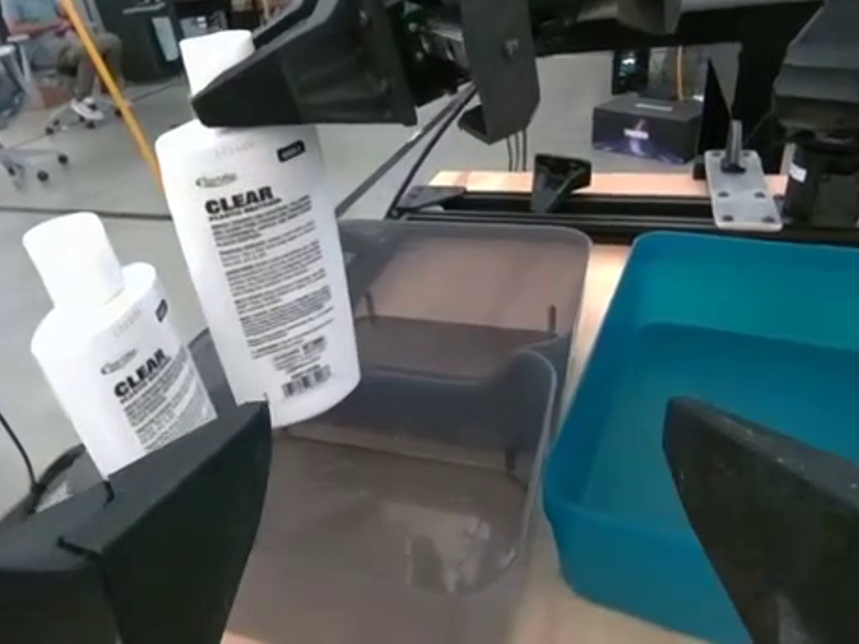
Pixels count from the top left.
Horizontal move in the image needed to bring the white bottle located at (262,251) to the dark grey tray located at (440,440): right.
Looking at the image, the white bottle located at (262,251) is positioned relative to the dark grey tray located at (440,440) in this vertical direction: up.
